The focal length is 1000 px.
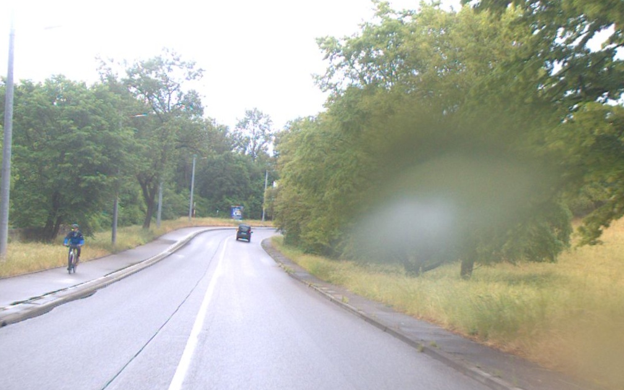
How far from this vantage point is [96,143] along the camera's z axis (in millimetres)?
60550

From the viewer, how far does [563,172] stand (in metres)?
17.1

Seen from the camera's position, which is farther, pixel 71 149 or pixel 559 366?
pixel 71 149

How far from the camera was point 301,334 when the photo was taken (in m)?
18.9

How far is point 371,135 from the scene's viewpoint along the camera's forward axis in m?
46.3

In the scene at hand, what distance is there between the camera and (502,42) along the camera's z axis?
740 inches

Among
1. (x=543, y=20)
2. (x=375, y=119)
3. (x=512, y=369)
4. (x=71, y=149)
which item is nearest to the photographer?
(x=512, y=369)

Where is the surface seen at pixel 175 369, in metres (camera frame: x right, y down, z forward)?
(-1.81, 2.22, 13.27)

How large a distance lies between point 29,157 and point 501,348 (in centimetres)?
4793

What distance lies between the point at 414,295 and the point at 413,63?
22816 millimetres

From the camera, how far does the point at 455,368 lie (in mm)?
13739

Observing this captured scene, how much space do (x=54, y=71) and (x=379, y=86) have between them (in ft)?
85.6

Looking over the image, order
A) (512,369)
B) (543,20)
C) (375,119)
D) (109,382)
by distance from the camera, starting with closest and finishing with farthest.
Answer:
(109,382) → (512,369) → (543,20) → (375,119)

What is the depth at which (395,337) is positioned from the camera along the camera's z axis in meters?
18.5

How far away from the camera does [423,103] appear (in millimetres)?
45692

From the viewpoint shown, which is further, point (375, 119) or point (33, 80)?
point (33, 80)

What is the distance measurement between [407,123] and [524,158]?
3262cm

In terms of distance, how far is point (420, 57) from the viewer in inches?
1768

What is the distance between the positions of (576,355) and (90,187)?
162ft

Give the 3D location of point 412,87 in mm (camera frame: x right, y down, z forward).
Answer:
(4690, -4762, 46594)

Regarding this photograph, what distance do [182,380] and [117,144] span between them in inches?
1986

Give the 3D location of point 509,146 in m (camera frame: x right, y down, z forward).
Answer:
(3.20, -0.74, 16.16)

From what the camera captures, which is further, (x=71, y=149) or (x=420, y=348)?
(x=71, y=149)
